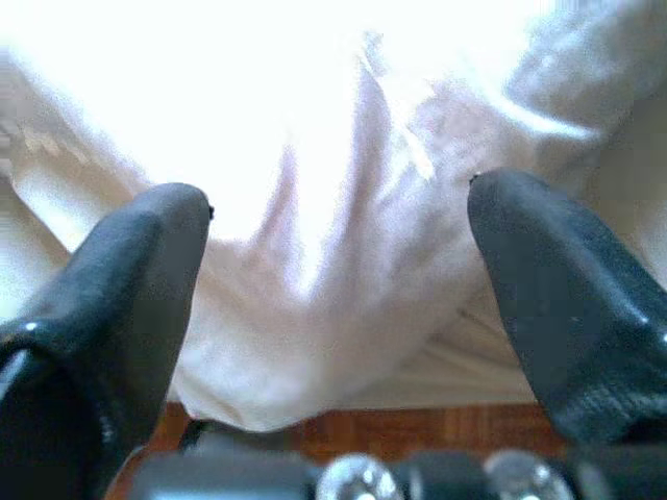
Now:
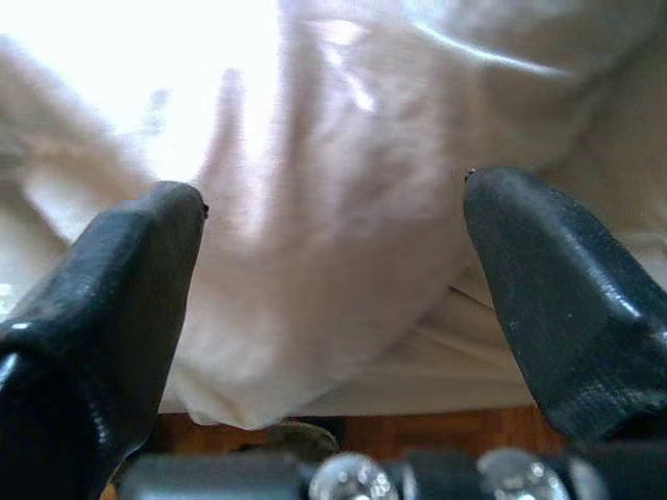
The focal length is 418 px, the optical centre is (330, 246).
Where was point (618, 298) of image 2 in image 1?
on the gripper
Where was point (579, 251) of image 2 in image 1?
on the gripper
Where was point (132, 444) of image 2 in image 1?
on the gripper
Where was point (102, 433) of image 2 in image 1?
on the gripper
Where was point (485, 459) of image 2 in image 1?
on the gripper
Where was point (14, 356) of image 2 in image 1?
on the gripper
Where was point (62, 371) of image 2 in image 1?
on the gripper
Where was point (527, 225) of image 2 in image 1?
on the gripper
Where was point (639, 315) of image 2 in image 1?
on the gripper
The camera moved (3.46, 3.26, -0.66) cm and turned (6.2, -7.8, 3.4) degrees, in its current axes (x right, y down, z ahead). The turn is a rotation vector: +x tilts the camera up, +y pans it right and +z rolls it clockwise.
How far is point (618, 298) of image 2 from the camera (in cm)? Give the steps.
Match in image 1: it moves with the camera, so can't triangulate
Estimated depth ≈ 5.5 cm
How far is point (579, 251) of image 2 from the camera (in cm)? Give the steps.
Match in image 1: it moves with the camera, so can't triangulate
Estimated depth ≈ 6.1 cm
